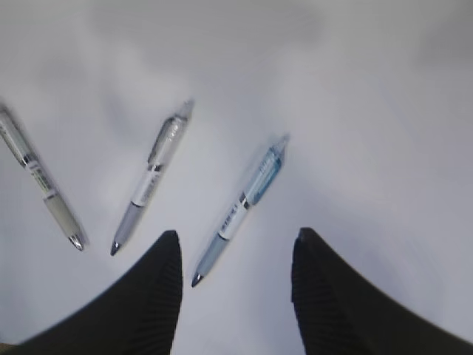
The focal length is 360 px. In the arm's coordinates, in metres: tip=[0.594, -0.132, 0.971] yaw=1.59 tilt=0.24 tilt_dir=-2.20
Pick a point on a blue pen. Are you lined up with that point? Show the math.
Blue pen: pixel (244, 203)
Where the gripper would land: (272, 136)
Error right in the picture ≈ -0.018 m
Error up in the picture ≈ -0.053 m
Picture right, in the arm's axes = (cos(yaw), sin(yaw)) = (cos(1.59), sin(1.59)) = (-0.019, 1.000)
Picture up, in the arm's axes = (-sin(yaw), cos(yaw)) = (-1.000, -0.019)
Move = error right × picture right + error up × picture up = -0.018 × (-0.019, 1.000) + (-0.053) × (-1.000, -0.019) = (0.053, -0.017) m
Target = tip + move = (0.594, -0.132) + (0.053, -0.017) = (0.647, -0.149) m
Distance to move = √(0.053² + (-0.017)²) = 0.056 m
Lined up (within 0.02 m)? 0.056 ≥ 0.02, so no
